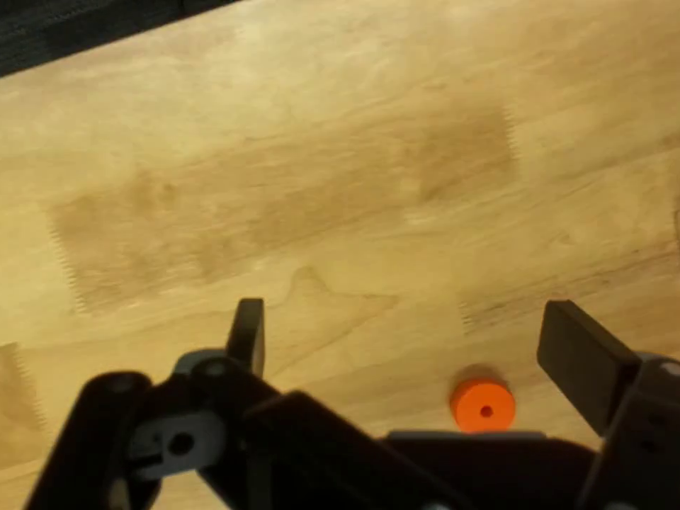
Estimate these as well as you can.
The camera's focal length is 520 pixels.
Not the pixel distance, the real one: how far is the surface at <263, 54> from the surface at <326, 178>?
7.8 cm.

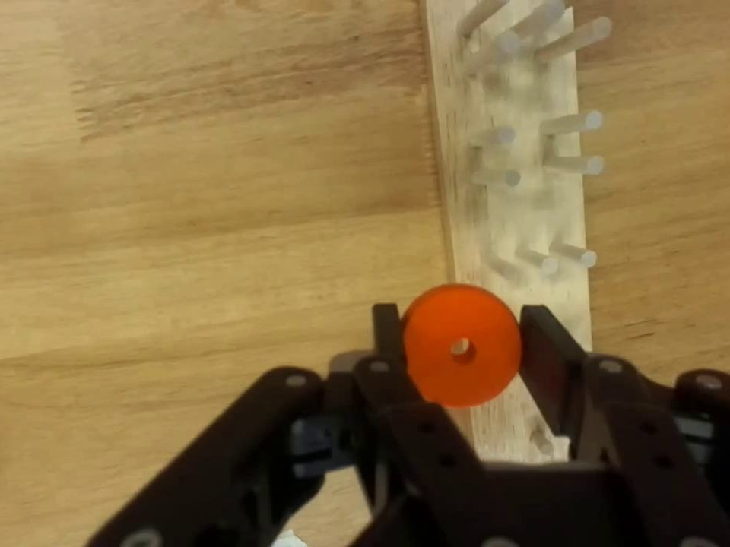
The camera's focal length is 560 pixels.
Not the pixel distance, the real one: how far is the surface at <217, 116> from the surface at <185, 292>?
7.0 cm.

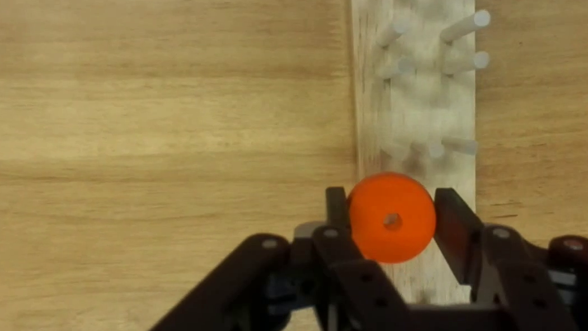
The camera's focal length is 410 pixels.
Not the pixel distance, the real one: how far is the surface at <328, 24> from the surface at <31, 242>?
17.9 cm.

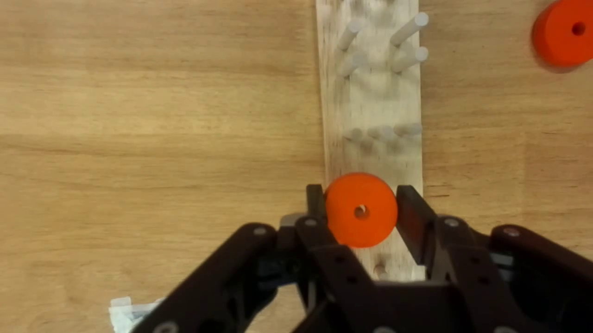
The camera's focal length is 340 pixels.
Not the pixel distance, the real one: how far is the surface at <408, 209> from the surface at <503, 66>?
11.2 cm.

